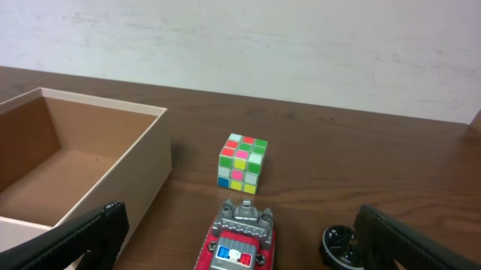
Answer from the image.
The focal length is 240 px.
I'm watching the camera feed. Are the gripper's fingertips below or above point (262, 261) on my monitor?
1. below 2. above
2.
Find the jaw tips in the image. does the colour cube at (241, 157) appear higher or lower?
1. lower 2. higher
2.
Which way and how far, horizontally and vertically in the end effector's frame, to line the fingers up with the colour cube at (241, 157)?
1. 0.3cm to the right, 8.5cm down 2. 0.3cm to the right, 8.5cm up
1.
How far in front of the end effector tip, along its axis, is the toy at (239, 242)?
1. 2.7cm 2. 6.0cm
2.
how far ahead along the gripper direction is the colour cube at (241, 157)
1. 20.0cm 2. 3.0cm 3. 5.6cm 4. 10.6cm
1.
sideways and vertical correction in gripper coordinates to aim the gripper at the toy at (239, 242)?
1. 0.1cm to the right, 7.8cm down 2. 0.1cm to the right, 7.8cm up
1.
